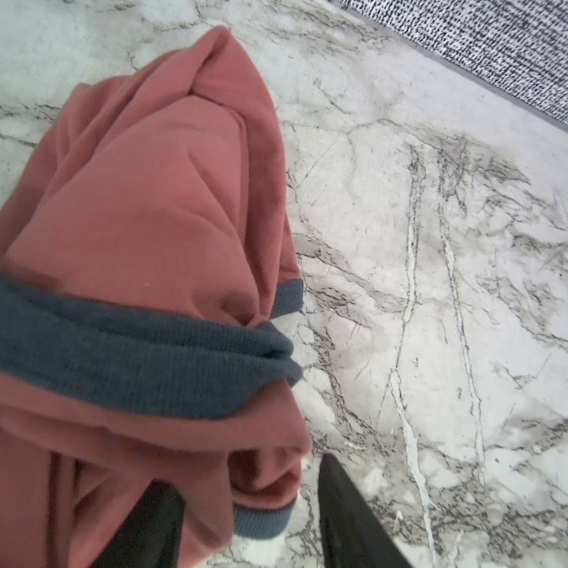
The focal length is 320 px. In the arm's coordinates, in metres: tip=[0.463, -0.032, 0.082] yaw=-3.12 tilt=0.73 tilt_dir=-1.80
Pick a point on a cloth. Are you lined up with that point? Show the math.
Cloth: pixel (136, 221)
Going straight down, the gripper lands at: (213, 431)
Error right in the picture ≈ -0.035 m
Error up in the picture ≈ 0.071 m
Picture right, in the arm's axes = (cos(yaw), sin(yaw)) = (cos(-3.12), sin(-3.12)) = (-1.000, -0.022)
Picture up, in the arm's axes = (-sin(yaw), cos(yaw)) = (0.022, -1.000)
Move = error right × picture right + error up × picture up = -0.035 × (-1.000, -0.022) + 0.071 × (0.022, -1.000) = (0.037, -0.070) m
New position = tip + move = (0.463, -0.032) + (0.037, -0.070) = (0.500, -0.102) m
Distance to move = √(0.037² + (-0.070)²) = 0.079 m
Lined up (within 0.02 m)? 0.079 ≥ 0.02, so no
